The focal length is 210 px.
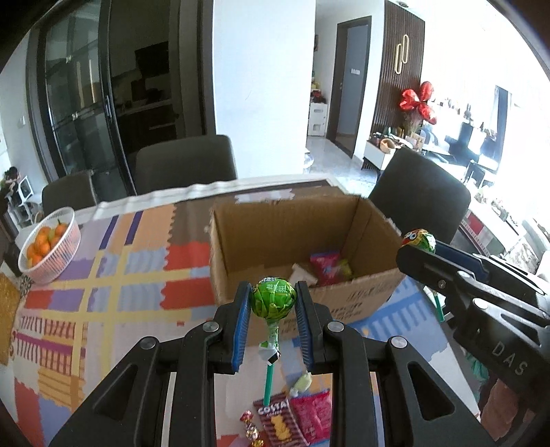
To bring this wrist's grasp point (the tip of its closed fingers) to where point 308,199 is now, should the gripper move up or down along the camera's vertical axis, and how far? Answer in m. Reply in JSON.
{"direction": "up", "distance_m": 0.084}

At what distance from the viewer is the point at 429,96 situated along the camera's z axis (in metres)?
1.661

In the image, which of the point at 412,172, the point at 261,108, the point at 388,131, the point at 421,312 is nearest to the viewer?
the point at 421,312

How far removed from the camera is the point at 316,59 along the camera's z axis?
285.7 cm

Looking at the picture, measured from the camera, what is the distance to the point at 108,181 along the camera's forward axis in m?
1.315

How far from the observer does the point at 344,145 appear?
120.23 inches

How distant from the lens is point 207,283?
363 millimetres

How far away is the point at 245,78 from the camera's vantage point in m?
0.996

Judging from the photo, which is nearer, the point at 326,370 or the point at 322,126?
the point at 326,370

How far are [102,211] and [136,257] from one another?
11.86 inches

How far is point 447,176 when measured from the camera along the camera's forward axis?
0.535m

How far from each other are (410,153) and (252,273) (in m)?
0.743

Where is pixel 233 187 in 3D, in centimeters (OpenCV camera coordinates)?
(-11.6, -13.7, 60.6)

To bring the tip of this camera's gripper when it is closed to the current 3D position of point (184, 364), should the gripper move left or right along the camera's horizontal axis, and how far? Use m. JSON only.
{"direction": "left", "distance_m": 0.030}

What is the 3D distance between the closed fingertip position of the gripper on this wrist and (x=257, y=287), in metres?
0.023

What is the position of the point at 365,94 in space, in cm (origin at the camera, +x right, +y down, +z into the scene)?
(114.6, -172.0, 201.4)

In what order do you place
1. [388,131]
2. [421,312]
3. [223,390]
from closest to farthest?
[223,390], [421,312], [388,131]

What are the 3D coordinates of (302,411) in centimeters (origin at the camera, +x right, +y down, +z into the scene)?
(3.9, 23.2, 20.2)

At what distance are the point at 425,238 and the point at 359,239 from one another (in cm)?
23.0

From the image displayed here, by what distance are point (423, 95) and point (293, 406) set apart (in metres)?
3.064

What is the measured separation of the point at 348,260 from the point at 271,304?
314 mm

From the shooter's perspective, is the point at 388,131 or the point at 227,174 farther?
the point at 388,131

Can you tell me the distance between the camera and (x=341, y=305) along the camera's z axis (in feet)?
0.753

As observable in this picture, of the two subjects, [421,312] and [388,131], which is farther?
[388,131]

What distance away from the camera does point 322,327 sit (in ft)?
0.266

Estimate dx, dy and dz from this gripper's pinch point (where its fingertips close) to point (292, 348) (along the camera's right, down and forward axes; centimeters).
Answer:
(3.1, 13.7, 15.4)

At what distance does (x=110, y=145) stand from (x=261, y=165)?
1.175 metres
